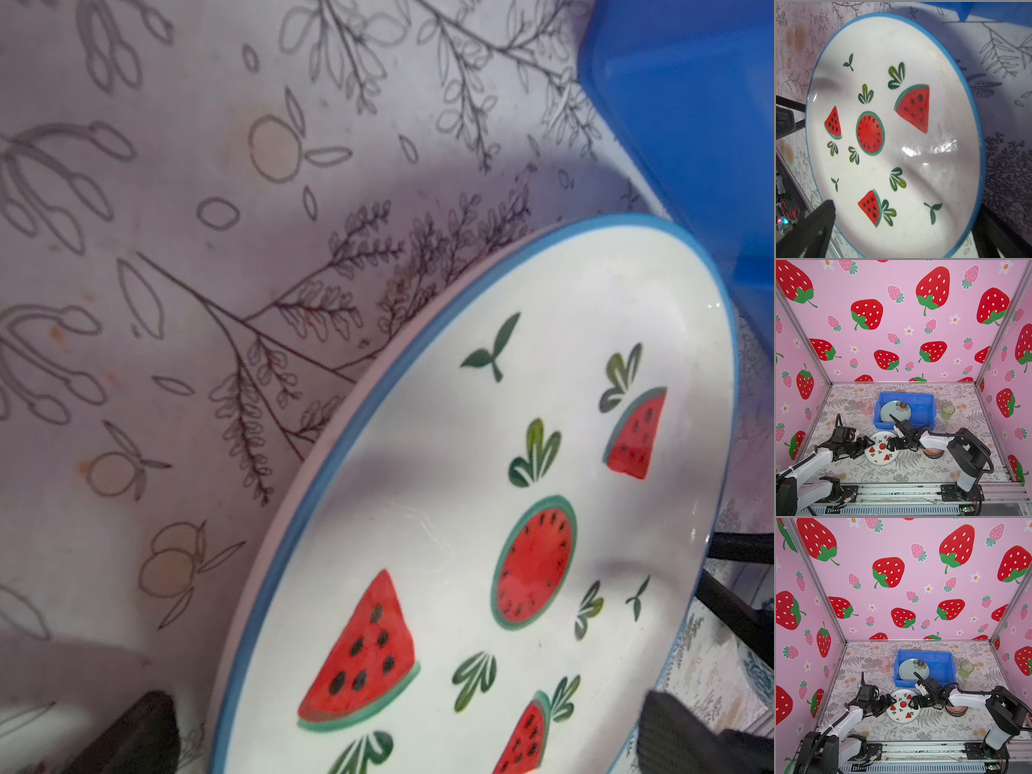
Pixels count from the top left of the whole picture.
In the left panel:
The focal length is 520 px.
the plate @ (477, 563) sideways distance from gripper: right: 1.9 centimeters
